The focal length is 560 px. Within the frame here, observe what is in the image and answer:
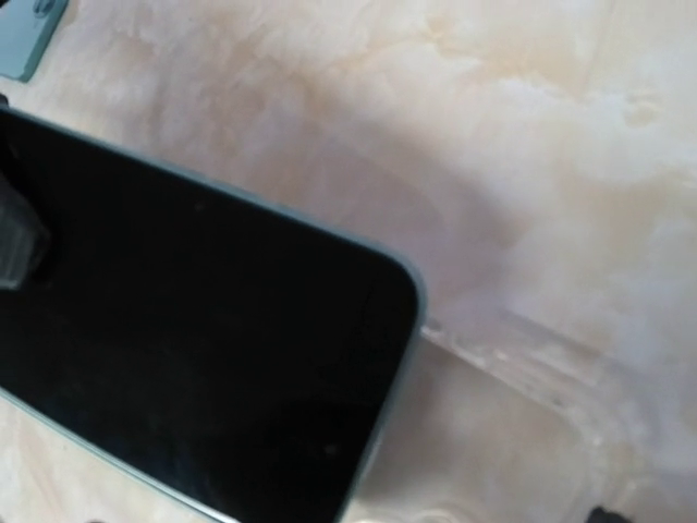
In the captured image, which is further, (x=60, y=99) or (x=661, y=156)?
(x=60, y=99)

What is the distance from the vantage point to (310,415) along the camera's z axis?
0.109m

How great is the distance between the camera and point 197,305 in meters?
0.116

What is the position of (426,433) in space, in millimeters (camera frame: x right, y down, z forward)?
(19, 39, 123)

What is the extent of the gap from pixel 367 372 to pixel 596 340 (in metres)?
0.047

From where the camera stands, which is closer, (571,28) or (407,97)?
(571,28)

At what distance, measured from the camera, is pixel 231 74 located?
0.650ft

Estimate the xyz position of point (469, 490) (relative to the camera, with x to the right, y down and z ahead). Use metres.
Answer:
(0.027, 0.050, 0.114)

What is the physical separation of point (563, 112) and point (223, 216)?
0.264 feet

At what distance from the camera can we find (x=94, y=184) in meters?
0.122

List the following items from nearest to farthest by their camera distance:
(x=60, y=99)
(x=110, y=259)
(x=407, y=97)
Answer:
(x=110, y=259) < (x=407, y=97) < (x=60, y=99)

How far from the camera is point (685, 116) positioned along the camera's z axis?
0.343ft

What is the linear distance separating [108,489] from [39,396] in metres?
0.080

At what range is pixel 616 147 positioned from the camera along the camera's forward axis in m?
0.112

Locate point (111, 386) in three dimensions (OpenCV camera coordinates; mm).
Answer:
(-53, 28, 120)

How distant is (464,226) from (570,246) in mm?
26

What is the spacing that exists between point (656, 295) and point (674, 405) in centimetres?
2.2

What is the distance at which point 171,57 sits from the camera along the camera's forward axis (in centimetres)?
22.8

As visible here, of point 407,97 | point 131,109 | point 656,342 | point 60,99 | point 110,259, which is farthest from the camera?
point 60,99

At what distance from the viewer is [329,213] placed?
6.09 inches

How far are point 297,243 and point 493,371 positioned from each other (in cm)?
5.0

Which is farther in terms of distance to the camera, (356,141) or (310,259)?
(356,141)

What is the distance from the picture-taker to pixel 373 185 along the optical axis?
0.148 m
